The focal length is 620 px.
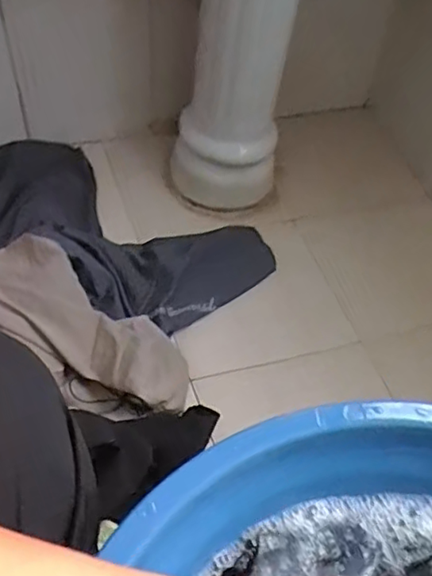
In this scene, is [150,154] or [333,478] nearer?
[333,478]

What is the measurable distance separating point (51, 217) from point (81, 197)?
6.3cm

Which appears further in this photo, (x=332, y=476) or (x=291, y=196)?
(x=291, y=196)

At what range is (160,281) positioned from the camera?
101.3cm

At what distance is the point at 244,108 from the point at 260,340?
0.397 m

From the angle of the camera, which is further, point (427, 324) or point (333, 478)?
point (427, 324)

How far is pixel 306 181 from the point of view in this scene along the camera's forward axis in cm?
130.5

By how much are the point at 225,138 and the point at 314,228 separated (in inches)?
9.24

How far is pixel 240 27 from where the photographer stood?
0.999m

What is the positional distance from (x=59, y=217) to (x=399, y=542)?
828 mm

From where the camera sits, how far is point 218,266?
108.2 centimetres

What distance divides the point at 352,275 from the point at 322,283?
0.064 m

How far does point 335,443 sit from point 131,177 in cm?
86.8

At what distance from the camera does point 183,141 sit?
1160 mm

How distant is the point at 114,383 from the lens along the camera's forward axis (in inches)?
33.26

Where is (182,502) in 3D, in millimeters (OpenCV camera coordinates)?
(-23, 144, 396)

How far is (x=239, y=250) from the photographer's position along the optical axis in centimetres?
112.3

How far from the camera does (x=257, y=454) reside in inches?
16.70

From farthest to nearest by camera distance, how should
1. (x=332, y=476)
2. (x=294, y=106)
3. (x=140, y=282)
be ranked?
(x=294, y=106) → (x=140, y=282) → (x=332, y=476)

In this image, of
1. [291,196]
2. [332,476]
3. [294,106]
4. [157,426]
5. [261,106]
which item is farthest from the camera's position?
[294,106]

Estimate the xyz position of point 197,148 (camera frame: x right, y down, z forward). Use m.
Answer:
(-0.033, -0.243, 1.172)

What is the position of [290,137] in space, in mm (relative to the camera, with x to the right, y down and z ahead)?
(165, -322, 1442)

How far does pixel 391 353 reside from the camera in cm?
106.1
